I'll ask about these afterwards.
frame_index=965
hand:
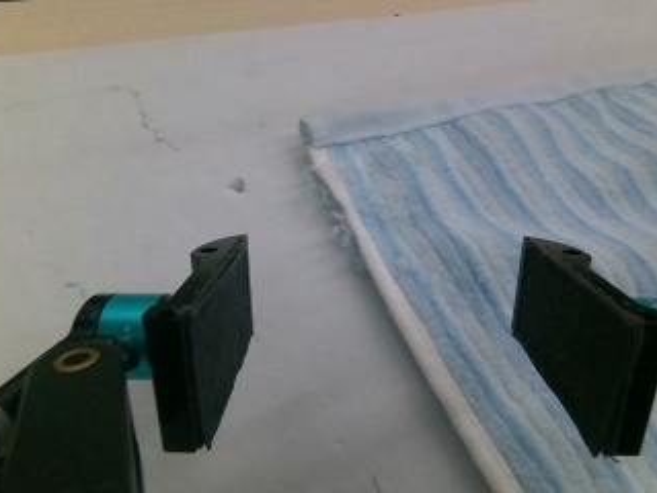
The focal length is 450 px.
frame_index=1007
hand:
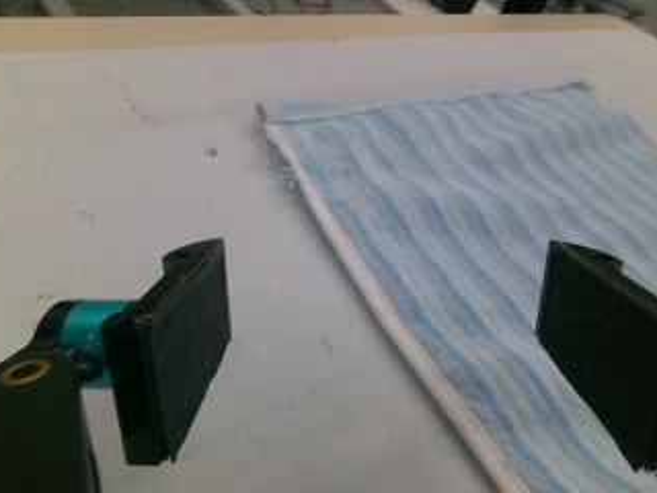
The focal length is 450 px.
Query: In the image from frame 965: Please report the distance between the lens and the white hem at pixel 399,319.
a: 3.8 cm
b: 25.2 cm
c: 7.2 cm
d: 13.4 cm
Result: d
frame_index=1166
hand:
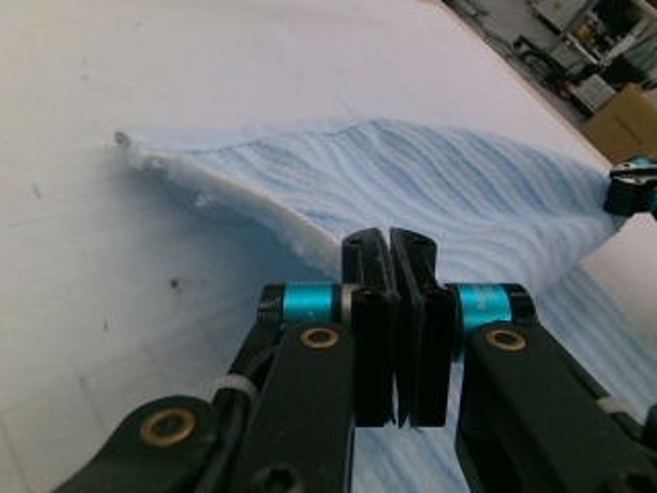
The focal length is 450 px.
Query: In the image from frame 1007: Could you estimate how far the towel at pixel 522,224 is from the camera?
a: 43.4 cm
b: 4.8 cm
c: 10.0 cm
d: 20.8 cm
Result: d
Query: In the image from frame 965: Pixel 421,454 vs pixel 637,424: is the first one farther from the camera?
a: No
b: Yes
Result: b
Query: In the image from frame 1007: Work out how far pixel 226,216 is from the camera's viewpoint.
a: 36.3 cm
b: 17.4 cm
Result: b
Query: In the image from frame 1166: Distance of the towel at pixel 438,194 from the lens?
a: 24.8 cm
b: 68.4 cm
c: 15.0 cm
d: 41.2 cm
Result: a
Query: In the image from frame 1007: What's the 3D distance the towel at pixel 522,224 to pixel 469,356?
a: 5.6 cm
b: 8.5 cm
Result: b
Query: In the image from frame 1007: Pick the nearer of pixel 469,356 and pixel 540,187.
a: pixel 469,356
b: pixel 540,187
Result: a
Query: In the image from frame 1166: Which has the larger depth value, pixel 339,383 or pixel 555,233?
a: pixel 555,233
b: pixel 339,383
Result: a
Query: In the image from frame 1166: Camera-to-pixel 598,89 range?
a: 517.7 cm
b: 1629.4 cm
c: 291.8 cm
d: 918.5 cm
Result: c
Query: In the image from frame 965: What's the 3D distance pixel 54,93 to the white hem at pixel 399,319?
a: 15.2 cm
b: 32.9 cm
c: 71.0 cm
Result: a
